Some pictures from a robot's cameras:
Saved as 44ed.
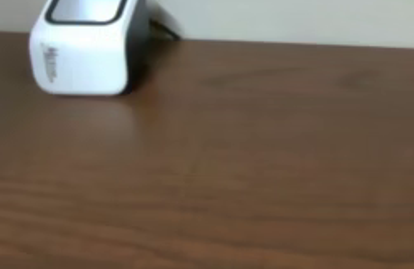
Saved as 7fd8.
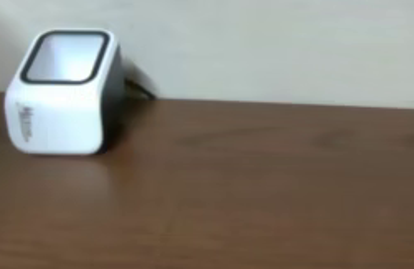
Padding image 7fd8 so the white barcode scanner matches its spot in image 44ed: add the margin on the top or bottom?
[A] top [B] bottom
B
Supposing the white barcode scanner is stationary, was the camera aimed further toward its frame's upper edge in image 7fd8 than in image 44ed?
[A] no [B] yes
B
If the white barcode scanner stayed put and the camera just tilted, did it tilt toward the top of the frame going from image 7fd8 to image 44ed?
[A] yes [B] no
B
